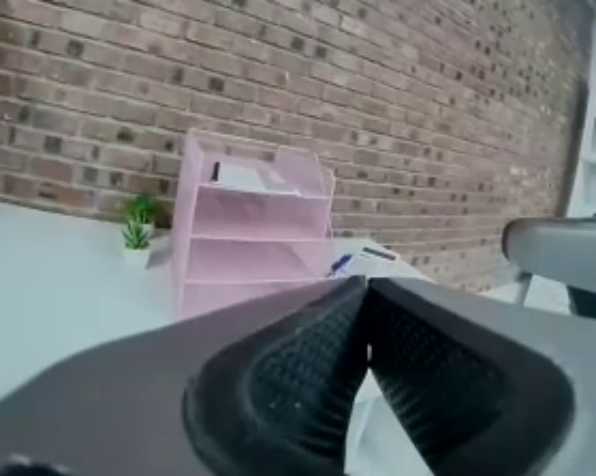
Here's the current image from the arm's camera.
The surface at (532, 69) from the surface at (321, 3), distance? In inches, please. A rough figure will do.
distance from the surface at (532, 69) to the surface at (321, 3) is roughly 53 inches
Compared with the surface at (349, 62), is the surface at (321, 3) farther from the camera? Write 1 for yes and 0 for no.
0
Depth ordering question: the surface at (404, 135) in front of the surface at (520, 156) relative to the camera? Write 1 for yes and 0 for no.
1
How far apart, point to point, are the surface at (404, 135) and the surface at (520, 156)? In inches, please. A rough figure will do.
The distance separating the surface at (404, 135) and the surface at (520, 156) is roughly 36 inches.
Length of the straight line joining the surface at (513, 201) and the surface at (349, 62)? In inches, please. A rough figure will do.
The estimated distance from the surface at (349, 62) to the surface at (513, 201) is 52 inches.
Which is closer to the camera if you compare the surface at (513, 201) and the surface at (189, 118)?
Looking at the surface at (513, 201) and the surface at (189, 118), what sits nearer the lens is the surface at (189, 118).
